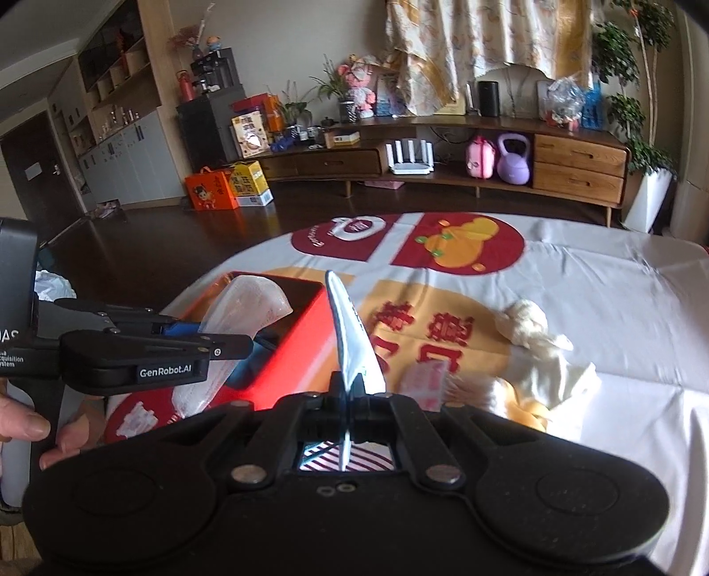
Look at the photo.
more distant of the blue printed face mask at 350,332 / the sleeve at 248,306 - The sleeve.
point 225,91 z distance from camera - 1971mm.
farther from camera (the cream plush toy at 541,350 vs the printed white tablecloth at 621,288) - The printed white tablecloth.
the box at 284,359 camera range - 348mm.
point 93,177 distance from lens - 3309mm.
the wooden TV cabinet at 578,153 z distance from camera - 1185mm.
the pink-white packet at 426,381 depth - 334mm.
